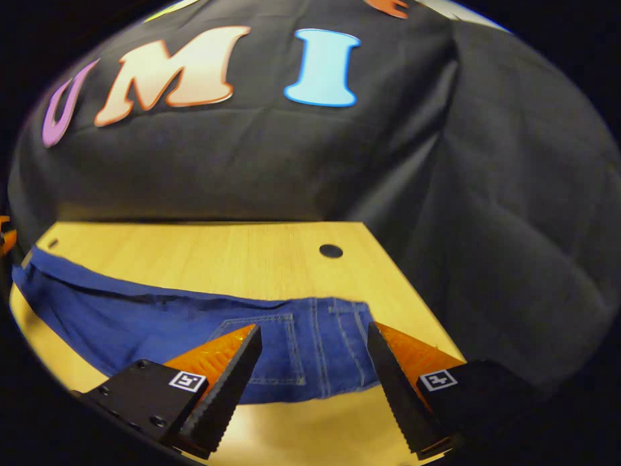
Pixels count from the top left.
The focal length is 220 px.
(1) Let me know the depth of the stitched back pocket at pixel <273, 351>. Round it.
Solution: 24 centimetres
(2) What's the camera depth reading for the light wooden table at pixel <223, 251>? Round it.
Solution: 45 centimetres
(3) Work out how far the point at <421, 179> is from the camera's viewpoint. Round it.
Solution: 66 centimetres
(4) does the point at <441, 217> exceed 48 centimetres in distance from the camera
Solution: Yes
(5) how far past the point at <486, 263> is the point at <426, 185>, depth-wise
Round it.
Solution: 19 centimetres
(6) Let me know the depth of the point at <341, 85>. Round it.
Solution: 42 centimetres
